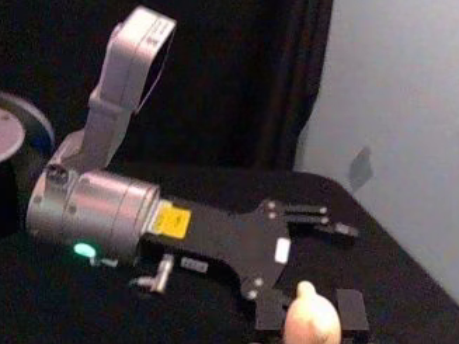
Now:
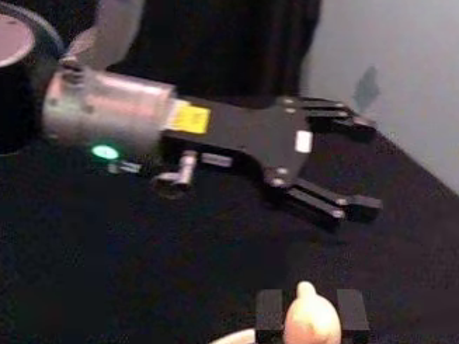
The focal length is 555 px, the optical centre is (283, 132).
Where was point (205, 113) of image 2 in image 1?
[187, 215]
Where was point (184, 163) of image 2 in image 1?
[162, 268]
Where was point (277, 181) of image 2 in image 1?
[252, 294]
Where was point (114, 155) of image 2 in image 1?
[93, 253]
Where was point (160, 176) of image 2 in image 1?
[138, 280]
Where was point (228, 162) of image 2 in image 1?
[205, 268]
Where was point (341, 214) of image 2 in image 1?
hidden
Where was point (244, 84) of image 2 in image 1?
[241, 153]
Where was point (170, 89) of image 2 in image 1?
[154, 189]
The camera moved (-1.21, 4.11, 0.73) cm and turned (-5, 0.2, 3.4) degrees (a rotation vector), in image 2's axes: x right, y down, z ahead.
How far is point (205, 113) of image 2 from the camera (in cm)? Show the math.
In image 1: (187, 215)
Lens distortion: small
With the camera's turn undone = (187, 215) rotated by (5, -0.2, -3.4) degrees = (190, 172)
Parallax in y = 172 − 113 = 59 px
Pixels from centre = 172 − 132 = 40 px
Depth = (focal length × move down − pixels from centre × move ahead) / parallax = (555 × 4.11 − 40 × 0.73) / 59 = (2281.05 − 29.2) / 59 = 2251.85 / 59 = 38.2 cm
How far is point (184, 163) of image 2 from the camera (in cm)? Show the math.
In image 1: (162, 268)
Lens distortion: small
With the camera's turn undone = (162, 268) rotated by (5, -0.2, -3.4) degrees = (169, 225)
Parallax in y = 225 − 163 = 62 px
Pixels from centre = 225 − 132 = 93 px
Depth = (focal length × move down − pixels from centre × move ahead) / parallax = (555 × 4.11 − 93 × 0.73) / 62 = (2281.05 − 67.89) / 62 = 2213.16 / 62 = 35.7 cm
